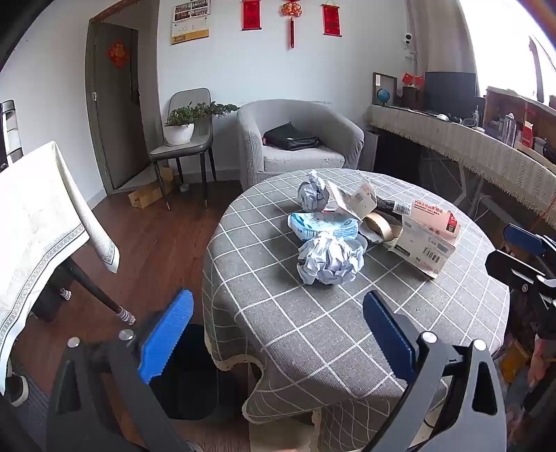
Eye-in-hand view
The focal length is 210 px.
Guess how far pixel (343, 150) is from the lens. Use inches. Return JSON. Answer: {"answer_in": 46}
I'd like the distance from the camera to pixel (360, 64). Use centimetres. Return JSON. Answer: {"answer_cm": 123}
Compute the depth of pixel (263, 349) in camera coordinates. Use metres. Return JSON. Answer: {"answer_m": 0.16}
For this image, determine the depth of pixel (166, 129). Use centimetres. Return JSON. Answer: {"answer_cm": 118}
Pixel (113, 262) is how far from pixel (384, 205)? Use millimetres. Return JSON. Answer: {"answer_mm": 684}
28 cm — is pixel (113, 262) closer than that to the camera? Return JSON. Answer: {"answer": false}
